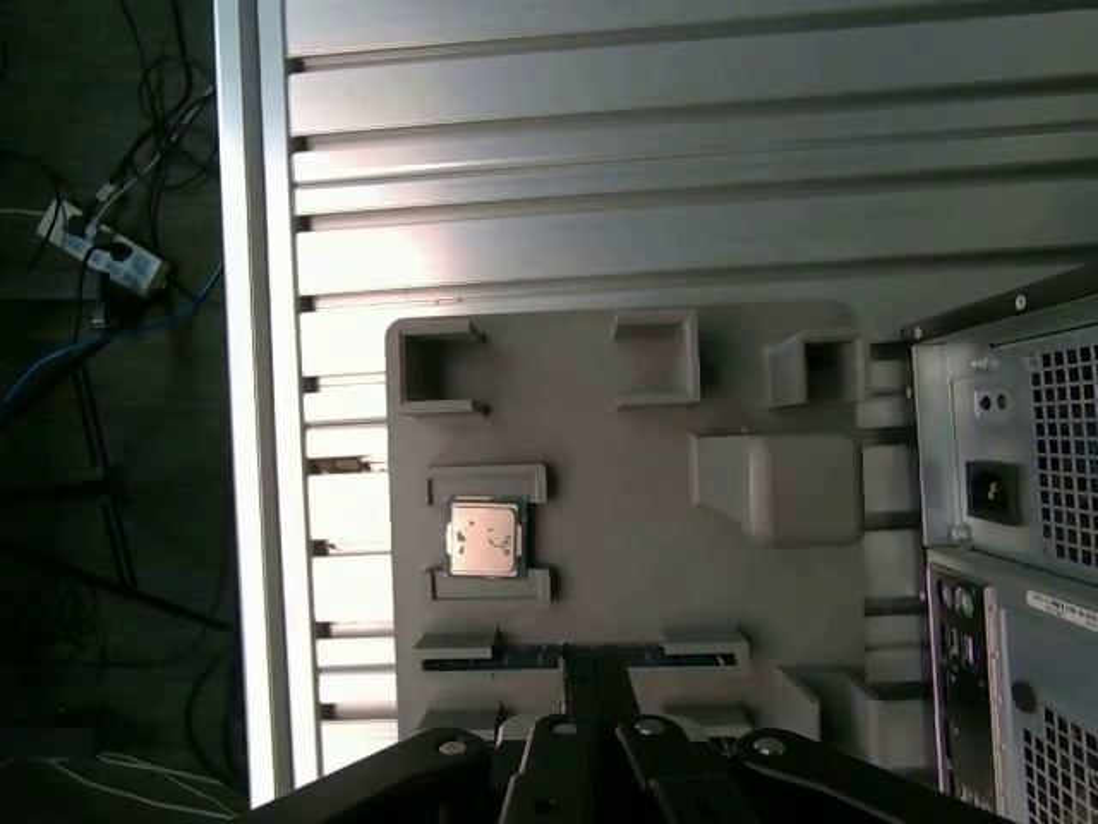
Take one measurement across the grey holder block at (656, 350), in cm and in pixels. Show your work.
Real size ≈ 3.9 cm
Opposite edges: (654, 312), (659, 406)
Size in pixels = √((659 − 654)² + (406 − 312)²) = 94 px
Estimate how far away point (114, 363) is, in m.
1.194
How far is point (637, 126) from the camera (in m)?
0.325
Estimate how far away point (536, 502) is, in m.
0.307
